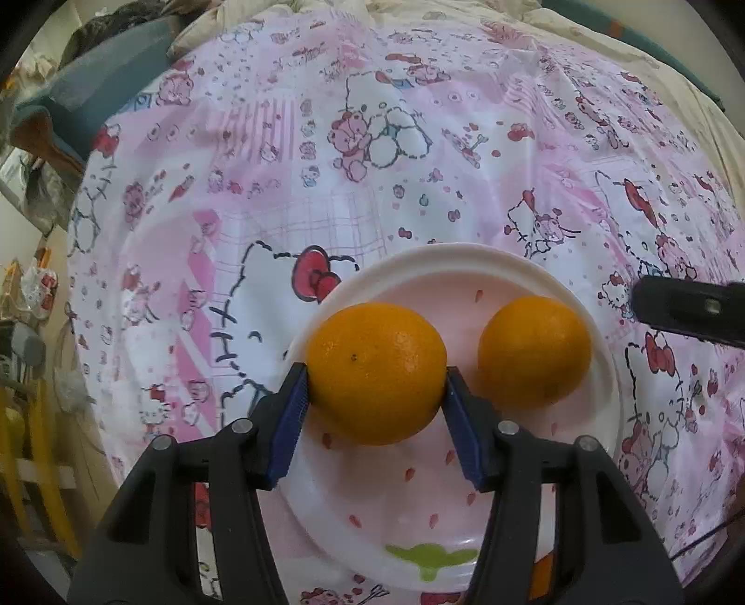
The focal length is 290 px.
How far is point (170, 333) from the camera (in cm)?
14.5
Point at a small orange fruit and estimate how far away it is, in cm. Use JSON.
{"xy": [376, 360], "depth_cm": 10.1}
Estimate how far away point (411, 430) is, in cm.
10.1
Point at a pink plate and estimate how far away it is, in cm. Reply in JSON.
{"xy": [396, 513], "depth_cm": 12.6}
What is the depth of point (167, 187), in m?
0.196
